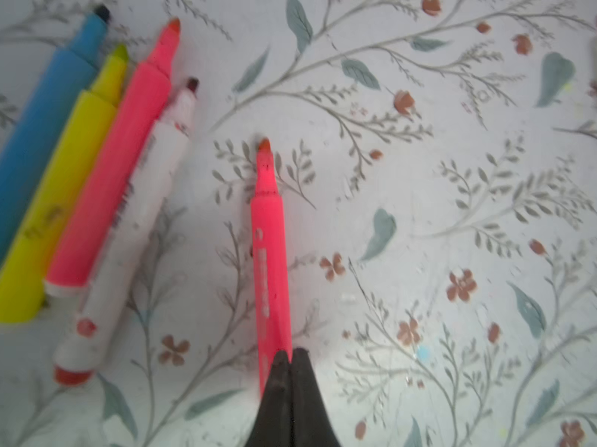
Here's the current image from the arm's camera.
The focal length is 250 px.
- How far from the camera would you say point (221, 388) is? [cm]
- 11.8 cm from the camera.
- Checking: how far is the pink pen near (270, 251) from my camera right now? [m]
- Estimated at 0.110 m.
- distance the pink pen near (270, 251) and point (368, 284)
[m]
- About 0.053 m.
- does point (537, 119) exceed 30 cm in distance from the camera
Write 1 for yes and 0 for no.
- 0
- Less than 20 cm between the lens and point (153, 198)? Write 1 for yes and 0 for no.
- 1
